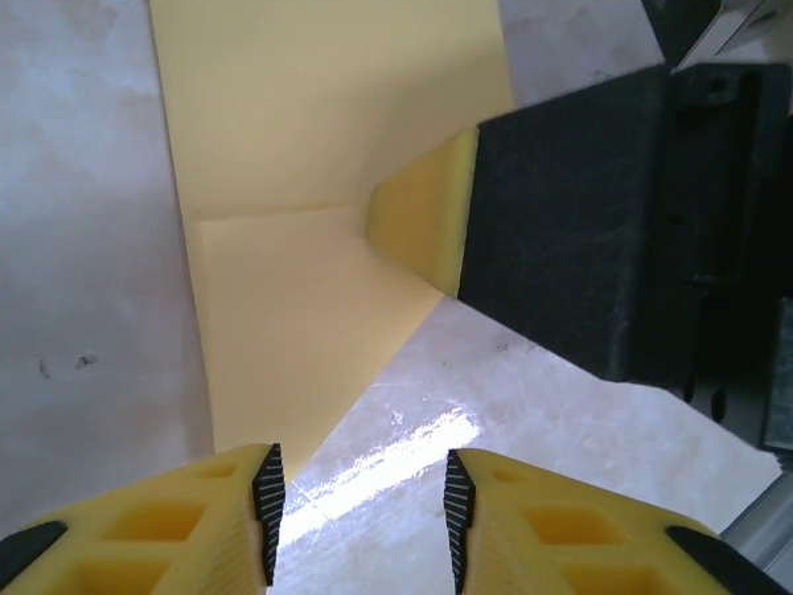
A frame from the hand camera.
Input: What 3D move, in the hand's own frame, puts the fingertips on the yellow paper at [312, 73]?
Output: left 1.8 cm / up 5.9 cm / forward 11.4 cm
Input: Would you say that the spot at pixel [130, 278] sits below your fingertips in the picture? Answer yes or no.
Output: no
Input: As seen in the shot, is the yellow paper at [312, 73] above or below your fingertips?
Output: above
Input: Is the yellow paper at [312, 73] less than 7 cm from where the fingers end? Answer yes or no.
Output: no
